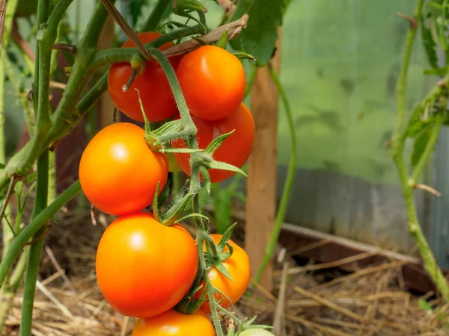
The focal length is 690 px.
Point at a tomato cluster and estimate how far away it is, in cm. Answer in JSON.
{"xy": [135, 178], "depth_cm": 47.5}
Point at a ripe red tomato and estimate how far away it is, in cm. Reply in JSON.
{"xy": [145, 265], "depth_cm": 46.9}
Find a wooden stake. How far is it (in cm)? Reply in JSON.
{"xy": [263, 169], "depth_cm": 97.2}
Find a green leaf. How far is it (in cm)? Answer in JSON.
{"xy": [429, 43], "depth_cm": 90.6}
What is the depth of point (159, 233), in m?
0.47
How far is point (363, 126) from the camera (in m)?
1.12
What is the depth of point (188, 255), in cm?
47.2
